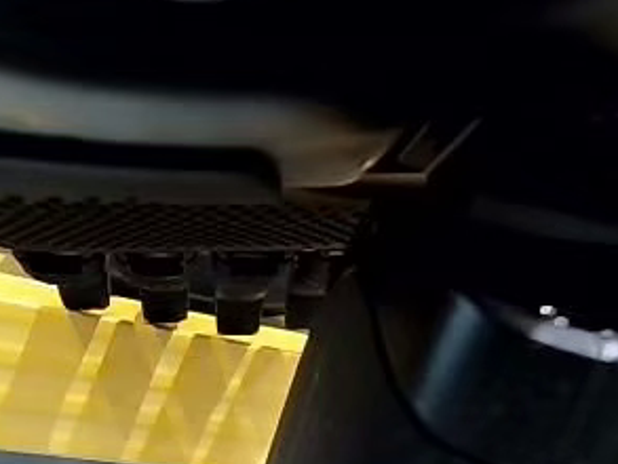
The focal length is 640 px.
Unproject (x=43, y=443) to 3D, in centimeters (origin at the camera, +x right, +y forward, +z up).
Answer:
(-8.0, 17.5, -6.3)

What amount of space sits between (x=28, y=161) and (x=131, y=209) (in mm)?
16

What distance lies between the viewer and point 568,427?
0.064 meters

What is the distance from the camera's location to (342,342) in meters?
0.075

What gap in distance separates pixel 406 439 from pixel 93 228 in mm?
49

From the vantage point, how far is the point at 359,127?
6.4 centimetres

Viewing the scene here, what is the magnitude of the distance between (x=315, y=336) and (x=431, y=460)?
0.023 metres

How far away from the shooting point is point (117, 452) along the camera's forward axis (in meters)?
0.187

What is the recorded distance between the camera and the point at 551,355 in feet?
0.207

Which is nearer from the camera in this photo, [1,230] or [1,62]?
[1,62]

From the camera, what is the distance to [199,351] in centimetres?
18.8

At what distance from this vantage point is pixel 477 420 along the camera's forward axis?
0.065m

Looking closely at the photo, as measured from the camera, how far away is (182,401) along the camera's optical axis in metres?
0.191

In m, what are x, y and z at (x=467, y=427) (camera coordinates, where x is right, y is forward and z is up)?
(0.016, 0.065, -0.020)

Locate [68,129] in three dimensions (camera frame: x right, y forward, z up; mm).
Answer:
(-23, 61, 10)

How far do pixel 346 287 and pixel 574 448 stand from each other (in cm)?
2.9

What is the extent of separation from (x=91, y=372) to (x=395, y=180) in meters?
0.133

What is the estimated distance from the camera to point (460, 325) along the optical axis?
6.5cm
